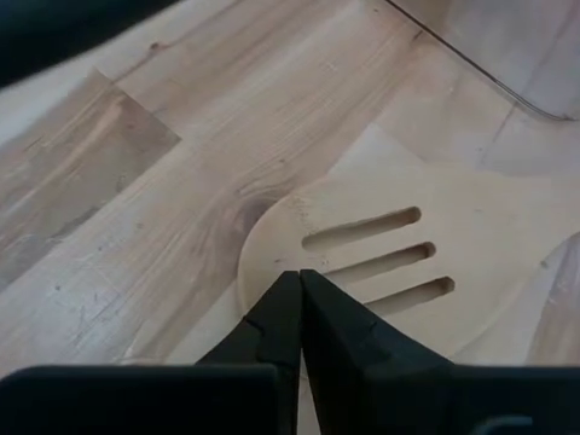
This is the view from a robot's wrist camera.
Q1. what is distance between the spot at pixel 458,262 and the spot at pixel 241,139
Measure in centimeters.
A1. 9 centimeters

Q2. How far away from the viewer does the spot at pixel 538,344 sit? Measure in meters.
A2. 0.13 meters

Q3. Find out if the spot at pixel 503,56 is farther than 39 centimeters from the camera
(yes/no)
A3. No

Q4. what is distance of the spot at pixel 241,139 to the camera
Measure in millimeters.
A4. 133 millimeters

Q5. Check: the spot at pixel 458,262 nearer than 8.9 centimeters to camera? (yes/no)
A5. No

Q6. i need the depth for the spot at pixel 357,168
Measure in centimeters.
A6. 14 centimeters

